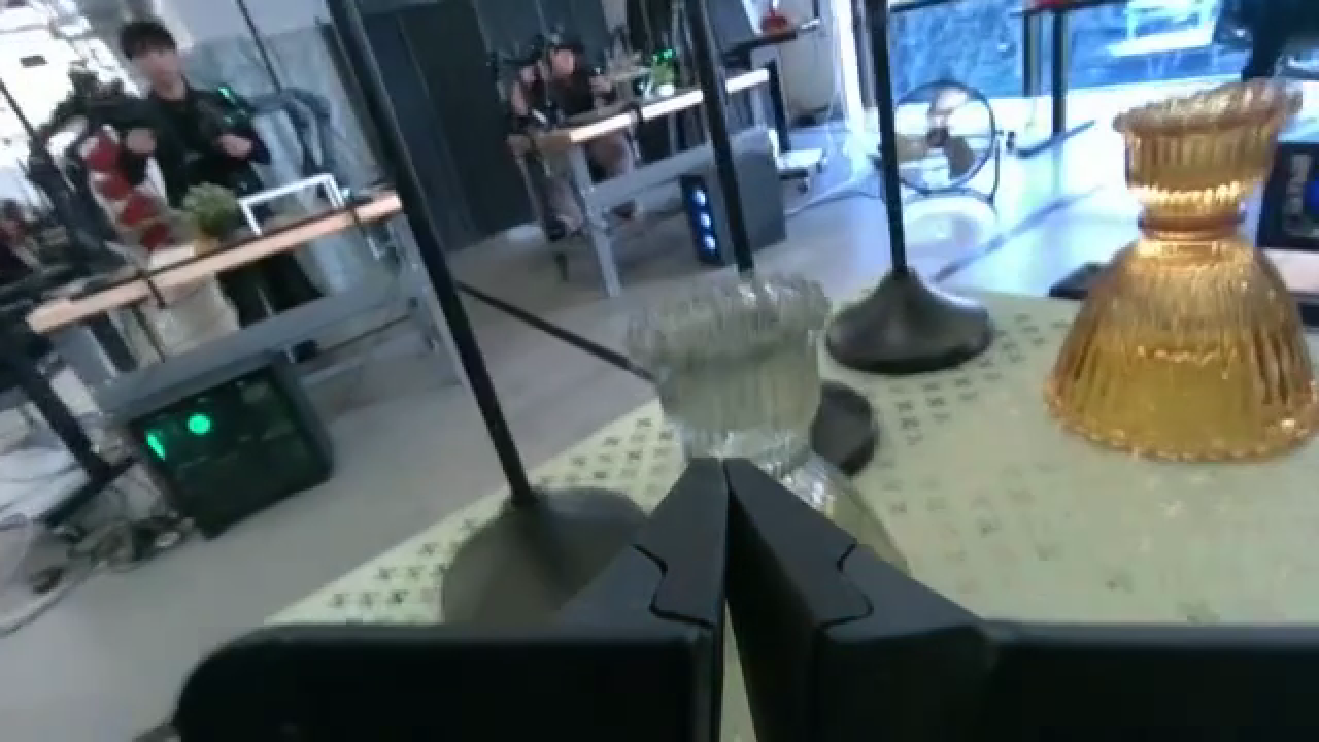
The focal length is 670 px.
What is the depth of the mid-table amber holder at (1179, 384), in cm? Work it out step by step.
True span: about 10.2 cm
Edges: (1163, 101), (1185, 459)
Span in pixels = sqrt((1185 - 1163)^2 + (459 - 101)^2) = 359 px
Depth = focal length * true span / span in pixels = 670 * 10.2 / 359 = 19.0 cm
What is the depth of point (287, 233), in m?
2.340
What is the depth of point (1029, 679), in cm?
3.5
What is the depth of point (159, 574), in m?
2.169
